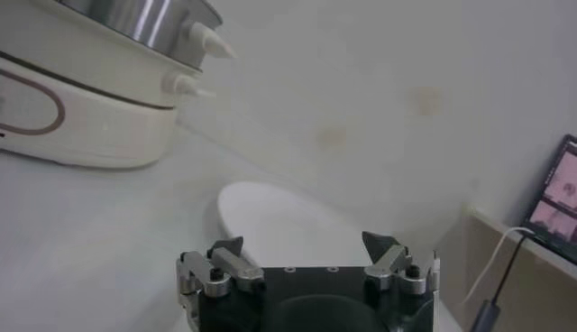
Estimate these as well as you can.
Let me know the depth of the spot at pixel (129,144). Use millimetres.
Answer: ~345 mm
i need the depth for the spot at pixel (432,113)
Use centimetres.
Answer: ~69.4 cm
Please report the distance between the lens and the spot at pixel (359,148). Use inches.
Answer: ~28.0 in
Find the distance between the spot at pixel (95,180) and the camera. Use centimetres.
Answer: ~31.5 cm
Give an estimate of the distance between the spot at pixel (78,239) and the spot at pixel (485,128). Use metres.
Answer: ~0.799 m
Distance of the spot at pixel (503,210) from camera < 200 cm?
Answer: yep
